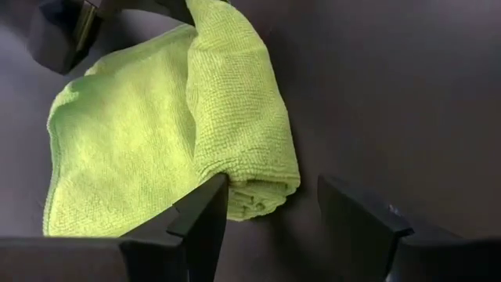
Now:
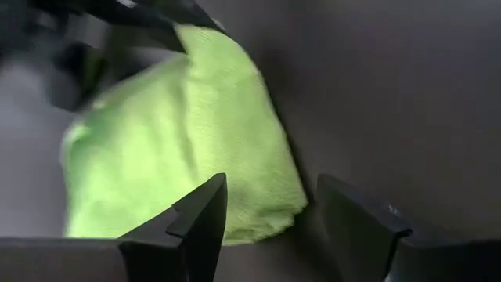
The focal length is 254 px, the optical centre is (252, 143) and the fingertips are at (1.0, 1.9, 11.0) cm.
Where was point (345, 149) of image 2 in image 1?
[342, 138]
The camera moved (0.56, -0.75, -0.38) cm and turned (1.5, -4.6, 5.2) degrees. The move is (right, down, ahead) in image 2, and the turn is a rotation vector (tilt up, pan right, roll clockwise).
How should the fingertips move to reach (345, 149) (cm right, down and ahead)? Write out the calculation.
In image 1: (342, 138)
Lens distortion: small, but the point shifts too little to triangulate reliably
Depth by eye ≈ 14.3 cm
Right of the camera = (x − centre x) × depth / focal length = (345 − 252) × 14.3 / 254 = 5.2 cm
Down from the camera = (y − centre y) × depth / focal length = (149 − 143) × 14.3 / 254 = 0.3 cm
From the fingertips = (right, down, depth) − fingertips = (5.2, 0.3, 14.3) − (1.0, 1.9, 11.0) = (4.2, -1.6, 3.3) cm
Between the fingers? no
